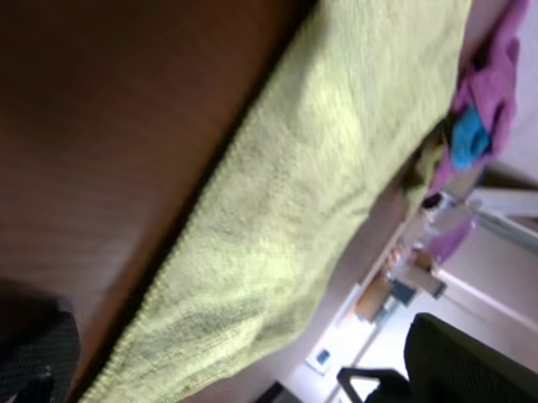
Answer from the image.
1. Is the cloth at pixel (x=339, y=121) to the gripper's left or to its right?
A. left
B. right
B.
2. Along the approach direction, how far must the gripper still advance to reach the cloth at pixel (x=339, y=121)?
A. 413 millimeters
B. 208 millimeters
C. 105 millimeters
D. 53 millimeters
C.
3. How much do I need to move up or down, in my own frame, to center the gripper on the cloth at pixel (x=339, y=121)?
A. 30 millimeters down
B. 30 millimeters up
B.
